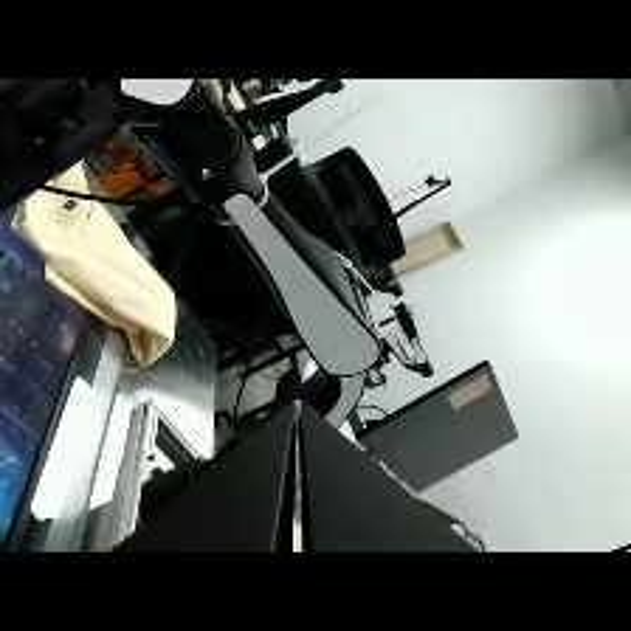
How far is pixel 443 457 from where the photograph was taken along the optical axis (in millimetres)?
1919

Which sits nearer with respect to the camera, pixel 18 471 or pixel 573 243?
pixel 18 471

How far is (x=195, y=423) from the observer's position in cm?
106.2

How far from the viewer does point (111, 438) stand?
2.682 feet

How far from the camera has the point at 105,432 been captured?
802 millimetres

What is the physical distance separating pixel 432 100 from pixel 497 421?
3.52 m

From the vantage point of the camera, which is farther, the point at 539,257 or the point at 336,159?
the point at 539,257

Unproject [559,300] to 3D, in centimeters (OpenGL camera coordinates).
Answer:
(173.3, 17.1, -442.4)

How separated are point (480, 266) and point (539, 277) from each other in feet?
1.59

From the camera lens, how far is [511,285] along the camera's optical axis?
15.473 ft

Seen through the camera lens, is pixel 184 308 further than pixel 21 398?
Yes

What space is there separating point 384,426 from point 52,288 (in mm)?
1033

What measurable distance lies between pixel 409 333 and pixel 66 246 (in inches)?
107.43

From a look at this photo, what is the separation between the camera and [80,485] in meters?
0.71

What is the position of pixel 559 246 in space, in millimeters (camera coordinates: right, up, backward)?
(1874, 564, -4782)

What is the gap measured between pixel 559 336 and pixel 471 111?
1.84 metres

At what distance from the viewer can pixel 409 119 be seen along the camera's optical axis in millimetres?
4909

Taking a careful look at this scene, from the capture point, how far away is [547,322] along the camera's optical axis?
14.244 ft

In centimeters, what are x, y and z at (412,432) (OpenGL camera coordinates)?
(30.4, -27.3, -173.7)

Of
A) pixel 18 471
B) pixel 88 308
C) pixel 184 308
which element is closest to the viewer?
pixel 18 471

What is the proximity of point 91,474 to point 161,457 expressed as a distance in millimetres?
167

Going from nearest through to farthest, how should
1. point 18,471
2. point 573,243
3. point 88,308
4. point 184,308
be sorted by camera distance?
point 18,471 → point 88,308 → point 184,308 → point 573,243

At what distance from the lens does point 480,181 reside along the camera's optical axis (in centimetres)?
529.5
